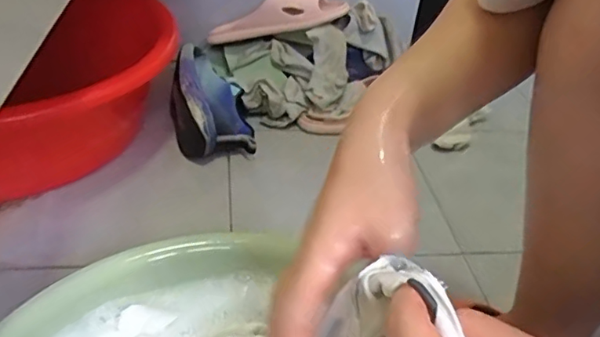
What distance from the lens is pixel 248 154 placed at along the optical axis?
32.66 inches

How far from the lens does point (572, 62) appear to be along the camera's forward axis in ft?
1.01

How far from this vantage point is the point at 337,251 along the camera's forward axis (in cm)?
28.7

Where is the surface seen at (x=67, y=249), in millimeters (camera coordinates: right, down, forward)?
(-281, 98, 661)

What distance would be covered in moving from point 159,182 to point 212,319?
1.139 feet

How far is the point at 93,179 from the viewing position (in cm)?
77.8

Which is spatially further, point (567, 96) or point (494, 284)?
point (494, 284)

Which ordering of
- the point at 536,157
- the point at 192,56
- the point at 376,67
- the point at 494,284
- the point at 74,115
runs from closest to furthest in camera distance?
1. the point at 536,157
2. the point at 74,115
3. the point at 494,284
4. the point at 192,56
5. the point at 376,67

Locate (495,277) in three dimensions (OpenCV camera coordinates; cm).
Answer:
(25.1, 14.1, 69.8)

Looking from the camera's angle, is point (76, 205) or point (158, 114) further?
point (158, 114)

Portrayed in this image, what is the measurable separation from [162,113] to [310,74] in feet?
0.84

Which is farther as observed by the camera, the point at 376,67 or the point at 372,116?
the point at 376,67

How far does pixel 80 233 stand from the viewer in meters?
0.68

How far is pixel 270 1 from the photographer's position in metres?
0.95

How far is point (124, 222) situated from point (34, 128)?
0.18m

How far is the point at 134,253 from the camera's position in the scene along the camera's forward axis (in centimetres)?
46.8

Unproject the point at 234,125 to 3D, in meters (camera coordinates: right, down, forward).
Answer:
(-0.099, -0.064, 0.820)

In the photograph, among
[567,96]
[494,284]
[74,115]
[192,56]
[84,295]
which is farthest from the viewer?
[192,56]

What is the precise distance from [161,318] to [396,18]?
0.82m

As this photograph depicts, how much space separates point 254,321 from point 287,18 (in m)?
0.60

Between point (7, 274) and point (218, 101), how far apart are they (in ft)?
1.21

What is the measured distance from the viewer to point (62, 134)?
62.7cm

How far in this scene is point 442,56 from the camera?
0.34 m
